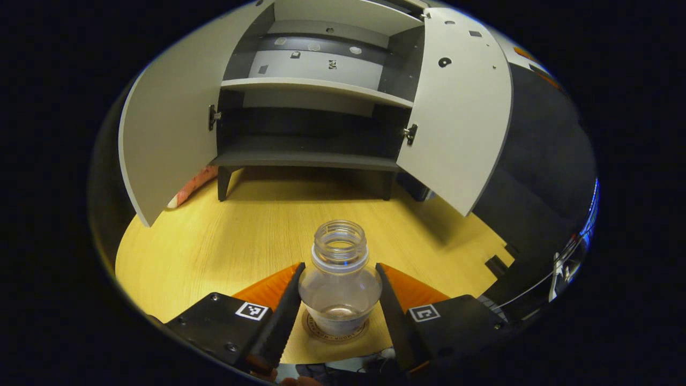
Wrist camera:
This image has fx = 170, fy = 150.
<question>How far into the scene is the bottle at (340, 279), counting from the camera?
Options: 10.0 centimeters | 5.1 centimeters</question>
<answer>10.0 centimeters</answer>
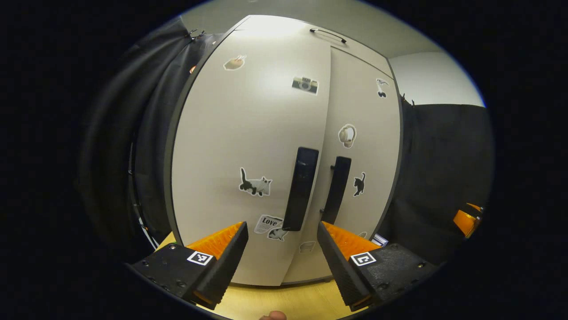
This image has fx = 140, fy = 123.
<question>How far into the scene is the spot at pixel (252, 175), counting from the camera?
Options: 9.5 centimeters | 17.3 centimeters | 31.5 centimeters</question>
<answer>17.3 centimeters</answer>
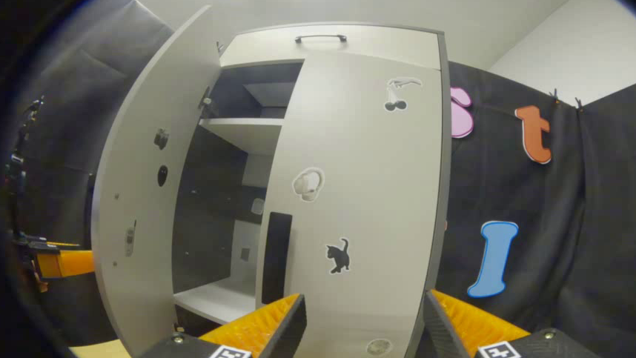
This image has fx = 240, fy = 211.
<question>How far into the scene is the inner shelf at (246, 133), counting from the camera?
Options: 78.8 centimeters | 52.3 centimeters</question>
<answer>52.3 centimeters</answer>
